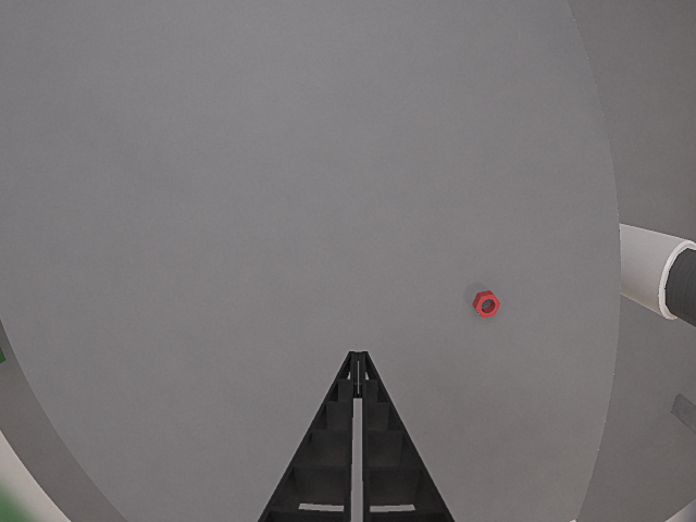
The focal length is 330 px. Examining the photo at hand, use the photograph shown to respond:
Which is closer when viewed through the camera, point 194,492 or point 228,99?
point 228,99

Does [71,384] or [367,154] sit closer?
[367,154]

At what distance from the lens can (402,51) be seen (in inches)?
8.42

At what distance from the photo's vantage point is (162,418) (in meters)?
0.307

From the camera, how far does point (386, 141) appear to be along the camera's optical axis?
0.231 meters

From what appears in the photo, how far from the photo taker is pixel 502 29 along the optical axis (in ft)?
0.663

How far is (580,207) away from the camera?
0.762ft

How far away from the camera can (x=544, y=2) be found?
0.190 m

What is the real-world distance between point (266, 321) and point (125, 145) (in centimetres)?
20.6

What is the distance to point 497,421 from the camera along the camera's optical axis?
0.934ft

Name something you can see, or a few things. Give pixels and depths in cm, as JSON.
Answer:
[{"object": "nut", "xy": [489, 309], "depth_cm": 25.1}]

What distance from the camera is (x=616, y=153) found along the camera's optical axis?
1026mm

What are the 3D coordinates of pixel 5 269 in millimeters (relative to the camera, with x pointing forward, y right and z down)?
(281, -474, 11)

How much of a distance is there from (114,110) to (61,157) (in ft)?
0.297

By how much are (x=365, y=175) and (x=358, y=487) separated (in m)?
0.329

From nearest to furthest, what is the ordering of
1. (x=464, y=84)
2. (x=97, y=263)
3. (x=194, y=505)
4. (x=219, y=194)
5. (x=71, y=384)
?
(x=464, y=84) → (x=219, y=194) → (x=97, y=263) → (x=71, y=384) → (x=194, y=505)

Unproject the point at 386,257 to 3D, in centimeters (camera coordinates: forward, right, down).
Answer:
(25.1, 3.0, -0.3)

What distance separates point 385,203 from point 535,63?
0.177 m
